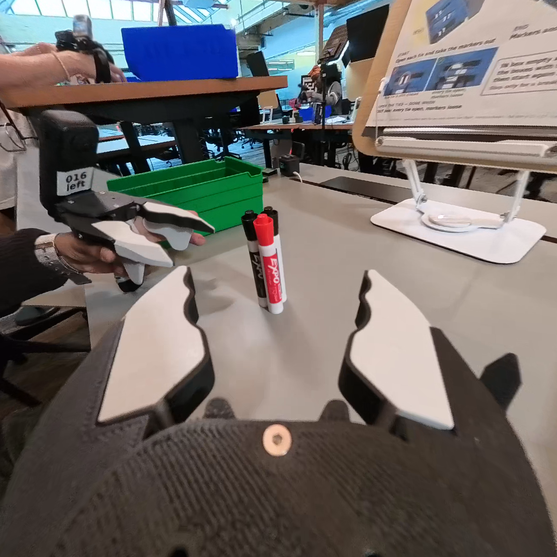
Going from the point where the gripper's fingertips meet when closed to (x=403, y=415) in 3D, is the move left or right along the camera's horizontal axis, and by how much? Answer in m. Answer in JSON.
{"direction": "right", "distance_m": 0.032}

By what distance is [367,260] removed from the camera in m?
0.35

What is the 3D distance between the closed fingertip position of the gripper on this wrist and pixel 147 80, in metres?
0.77

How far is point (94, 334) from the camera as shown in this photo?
28.3cm

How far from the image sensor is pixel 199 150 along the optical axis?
775 millimetres

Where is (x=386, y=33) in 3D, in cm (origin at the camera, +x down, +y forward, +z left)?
(-36.9, 35.2, -16.2)

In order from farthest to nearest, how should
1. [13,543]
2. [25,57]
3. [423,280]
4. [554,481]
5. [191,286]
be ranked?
1. [25,57]
2. [423,280]
3. [554,481]
4. [191,286]
5. [13,543]

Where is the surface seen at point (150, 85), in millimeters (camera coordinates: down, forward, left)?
(-482, 584, 319)

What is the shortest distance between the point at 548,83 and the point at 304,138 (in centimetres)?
243.0

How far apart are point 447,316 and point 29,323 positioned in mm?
1928

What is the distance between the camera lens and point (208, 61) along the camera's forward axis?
0.63m

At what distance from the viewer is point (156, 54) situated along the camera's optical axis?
23.19 inches

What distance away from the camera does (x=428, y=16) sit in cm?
30.8

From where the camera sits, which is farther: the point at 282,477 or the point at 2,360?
the point at 2,360

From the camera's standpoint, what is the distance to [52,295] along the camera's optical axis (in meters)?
0.72

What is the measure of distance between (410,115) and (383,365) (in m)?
0.39

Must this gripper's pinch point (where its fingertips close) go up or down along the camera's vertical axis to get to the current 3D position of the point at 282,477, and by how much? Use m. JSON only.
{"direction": "down", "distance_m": 0.045}

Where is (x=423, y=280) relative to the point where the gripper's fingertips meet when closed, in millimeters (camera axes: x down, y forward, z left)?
(10, 159, -189)

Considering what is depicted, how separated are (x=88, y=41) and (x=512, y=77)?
852mm

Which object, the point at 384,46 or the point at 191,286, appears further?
the point at 384,46

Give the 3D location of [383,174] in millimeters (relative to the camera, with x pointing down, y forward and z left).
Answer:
(-767, 1719, -776)

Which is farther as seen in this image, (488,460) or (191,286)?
(191,286)

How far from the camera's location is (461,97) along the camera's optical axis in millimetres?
282

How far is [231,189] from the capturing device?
44.5 cm

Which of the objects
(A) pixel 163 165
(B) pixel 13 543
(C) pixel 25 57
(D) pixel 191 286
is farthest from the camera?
(A) pixel 163 165

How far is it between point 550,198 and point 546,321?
2794 millimetres

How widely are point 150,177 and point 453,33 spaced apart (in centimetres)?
56.9
